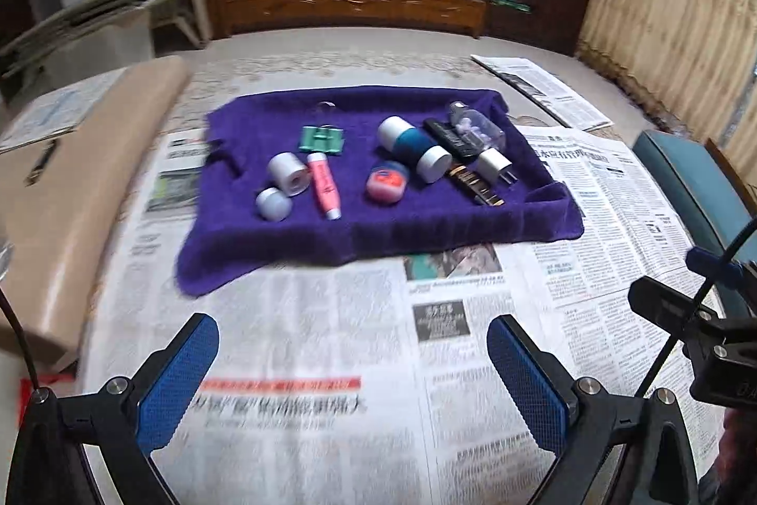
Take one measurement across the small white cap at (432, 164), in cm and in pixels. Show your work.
True span ≈ 3.5 cm
Edges: (420, 177), (446, 151)
Span in the image = √((446 - 420)² + (177 - 151)²) = 37 px
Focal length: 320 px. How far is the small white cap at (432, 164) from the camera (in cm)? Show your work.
Distance = focal length × true span / span in the image = 320 × 3.5 / 37 = 30.3 cm
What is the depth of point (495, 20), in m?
1.858
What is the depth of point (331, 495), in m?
0.149
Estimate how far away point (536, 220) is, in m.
0.260
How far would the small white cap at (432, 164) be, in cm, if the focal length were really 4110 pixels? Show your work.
Distance = focal length × true span / span in the image = 4110 × 3.5 / 37 = 388.8 cm
